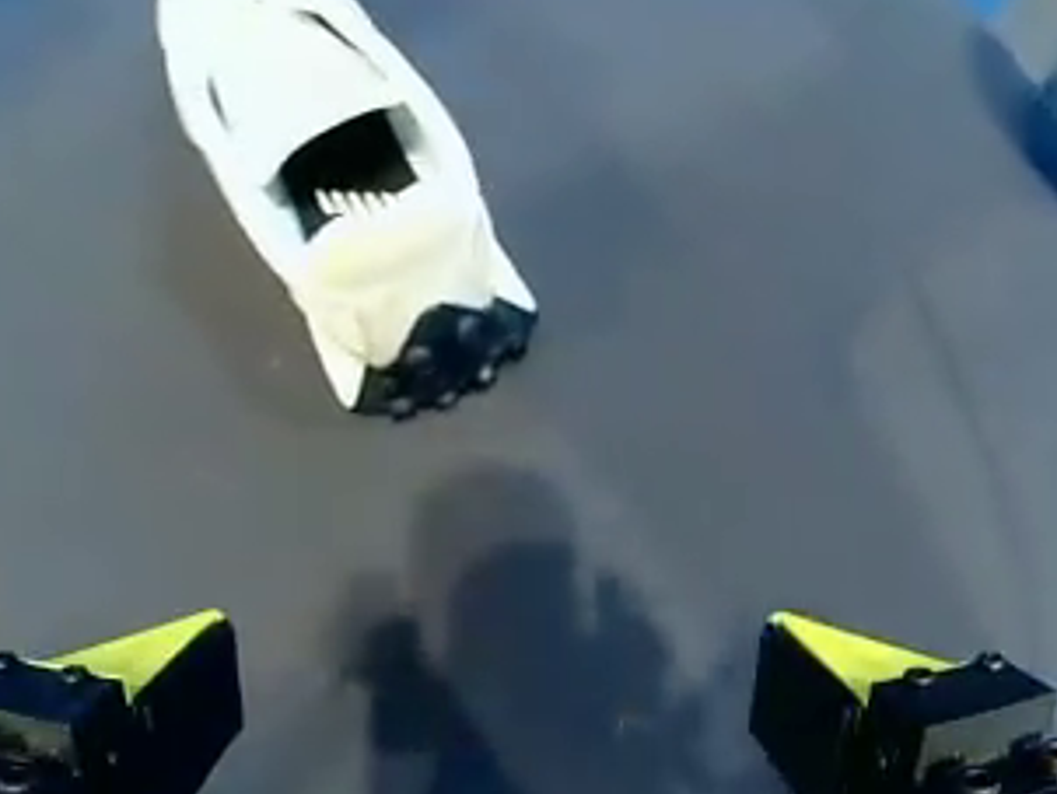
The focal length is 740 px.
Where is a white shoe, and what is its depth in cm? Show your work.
Pixel: (337, 155)
Endpoints: (239, 220), (440, 106)
Size in the image = sqrt((440 - 239)^2 + (220 - 106)^2) = 231 px
Real size: about 8.9 cm
Depth = focal length * real size / size in the image = 740 * 8.9 / 231 = 28.5 cm
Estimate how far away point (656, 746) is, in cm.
26.9
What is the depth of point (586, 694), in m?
0.278
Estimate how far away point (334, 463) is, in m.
0.312
